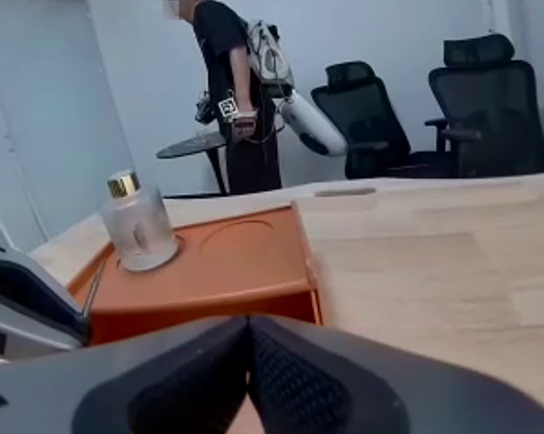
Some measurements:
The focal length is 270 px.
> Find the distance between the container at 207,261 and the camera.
26.6 centimetres
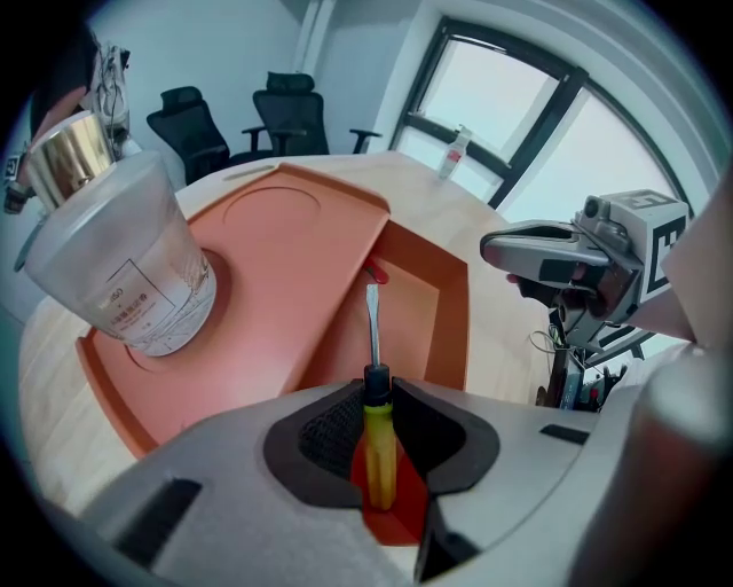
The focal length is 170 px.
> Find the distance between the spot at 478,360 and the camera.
18.2 centimetres
